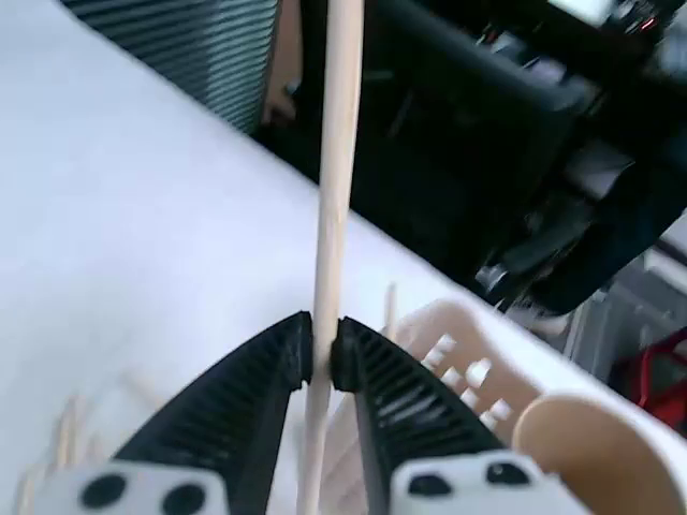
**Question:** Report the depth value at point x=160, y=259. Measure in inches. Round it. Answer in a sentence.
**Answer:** Point x=160, y=259 appears at a camera distance of 18 inches.

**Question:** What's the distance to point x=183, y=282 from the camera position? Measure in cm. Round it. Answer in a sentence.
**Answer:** Seen from the camera, point x=183, y=282 lies at a depth of 44 centimeters.

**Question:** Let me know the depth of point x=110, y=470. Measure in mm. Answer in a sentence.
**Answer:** Point x=110, y=470 appears at a camera distance of 74 millimeters.

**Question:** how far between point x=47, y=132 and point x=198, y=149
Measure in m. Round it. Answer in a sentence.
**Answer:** Measured point to point, point x=47, y=132 and point x=198, y=149 are 0.16 meters apart.

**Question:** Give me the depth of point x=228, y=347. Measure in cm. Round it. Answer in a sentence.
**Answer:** Point x=228, y=347 lies at roughly 41 centimeters from the camera.

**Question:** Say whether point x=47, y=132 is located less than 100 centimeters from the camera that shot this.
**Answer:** yes

